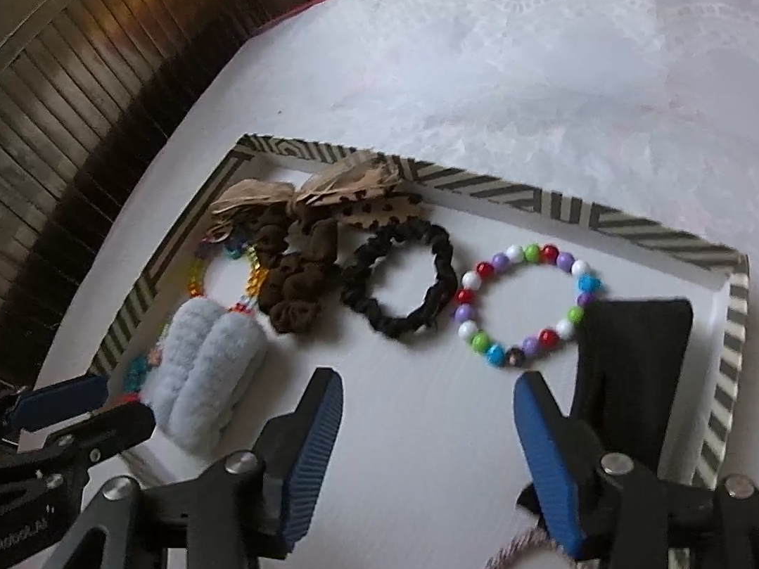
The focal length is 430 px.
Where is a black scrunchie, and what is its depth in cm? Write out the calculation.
Location: (413, 231)
Edges: (367, 318), (442, 228)
Size in the image = sqrt((442 - 367)^2 + (318 - 228)^2) = 117 px
Actual size ≈ 6.1 cm
Distance from the camera = focal length * actual size / size in the image = 430 * 6.1 / 117 = 22.4 cm
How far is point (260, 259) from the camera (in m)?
0.246
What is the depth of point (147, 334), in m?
0.254
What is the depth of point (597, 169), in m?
0.243
